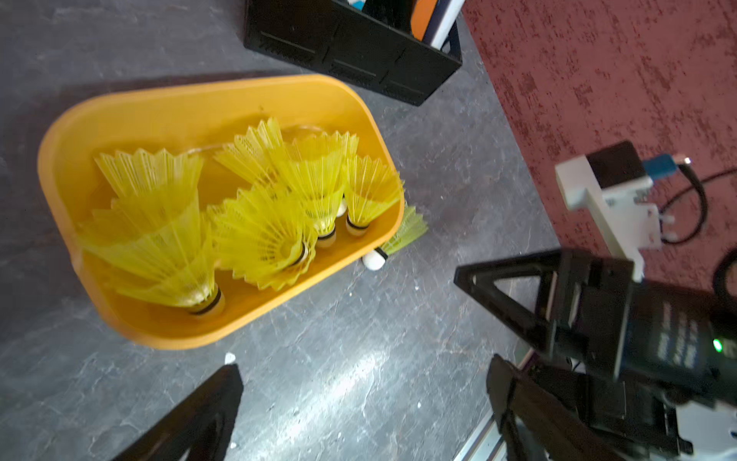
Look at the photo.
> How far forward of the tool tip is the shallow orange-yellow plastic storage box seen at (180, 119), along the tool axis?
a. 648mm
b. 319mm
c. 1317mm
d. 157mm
d
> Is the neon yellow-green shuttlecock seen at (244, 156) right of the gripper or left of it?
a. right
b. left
b
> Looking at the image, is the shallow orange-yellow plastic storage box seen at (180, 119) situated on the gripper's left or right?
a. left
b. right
a
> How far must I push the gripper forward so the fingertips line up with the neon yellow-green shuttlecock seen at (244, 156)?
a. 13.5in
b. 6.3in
b
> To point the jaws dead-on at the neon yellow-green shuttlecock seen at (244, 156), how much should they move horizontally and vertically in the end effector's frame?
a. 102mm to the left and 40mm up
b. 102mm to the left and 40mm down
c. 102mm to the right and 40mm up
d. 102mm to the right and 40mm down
a
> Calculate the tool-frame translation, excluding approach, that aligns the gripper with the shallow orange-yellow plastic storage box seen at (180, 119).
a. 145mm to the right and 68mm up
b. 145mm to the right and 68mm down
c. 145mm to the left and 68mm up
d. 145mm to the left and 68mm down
c
